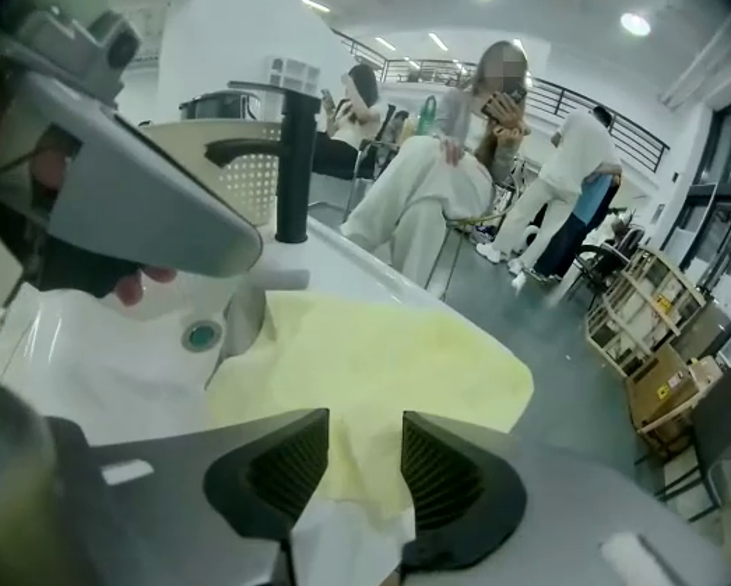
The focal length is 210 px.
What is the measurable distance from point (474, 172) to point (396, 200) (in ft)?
0.980

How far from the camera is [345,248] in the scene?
28.1 cm

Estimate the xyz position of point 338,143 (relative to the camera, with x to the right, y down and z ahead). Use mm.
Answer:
(-162, -919, 1158)

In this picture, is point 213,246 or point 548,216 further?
point 548,216

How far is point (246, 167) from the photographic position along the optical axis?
223mm

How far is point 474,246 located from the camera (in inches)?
77.40

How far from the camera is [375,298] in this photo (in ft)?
0.751

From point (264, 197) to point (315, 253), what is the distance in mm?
114

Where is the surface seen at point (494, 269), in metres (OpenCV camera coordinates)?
(1.105, -0.218, 1.658)

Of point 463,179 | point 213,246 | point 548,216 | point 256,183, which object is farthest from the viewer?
point 548,216

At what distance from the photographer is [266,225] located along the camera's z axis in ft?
0.970

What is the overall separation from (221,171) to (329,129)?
1439 millimetres

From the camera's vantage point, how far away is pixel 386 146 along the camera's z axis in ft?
4.505

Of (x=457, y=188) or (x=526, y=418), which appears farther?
(x=526, y=418)

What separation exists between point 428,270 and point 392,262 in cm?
11.7

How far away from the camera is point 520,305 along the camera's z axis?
4.256 feet

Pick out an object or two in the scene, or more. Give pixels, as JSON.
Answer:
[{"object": "towel", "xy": [378, 360]}]

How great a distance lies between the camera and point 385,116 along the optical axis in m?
1.156
